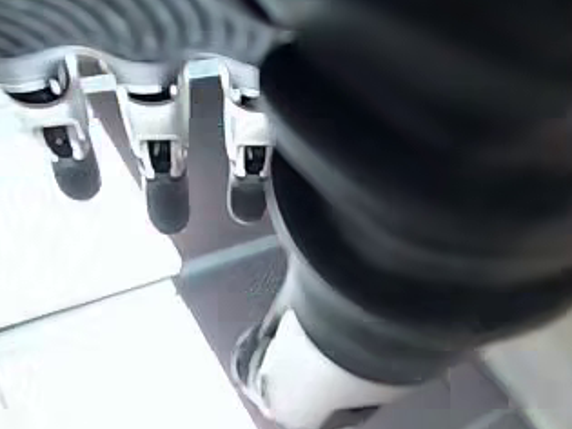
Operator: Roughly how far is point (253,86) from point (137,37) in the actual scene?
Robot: Around 2.6 cm.
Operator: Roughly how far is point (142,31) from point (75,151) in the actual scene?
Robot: Around 10.1 cm.
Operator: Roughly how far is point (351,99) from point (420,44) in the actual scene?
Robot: Around 1.0 cm.
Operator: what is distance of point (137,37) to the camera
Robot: Around 7.1 cm.
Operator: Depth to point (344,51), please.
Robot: Around 6.2 cm.
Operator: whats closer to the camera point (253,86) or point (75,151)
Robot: Point (253,86).
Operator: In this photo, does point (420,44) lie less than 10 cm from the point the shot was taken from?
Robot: Yes.
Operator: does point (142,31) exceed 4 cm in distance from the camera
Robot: Yes.
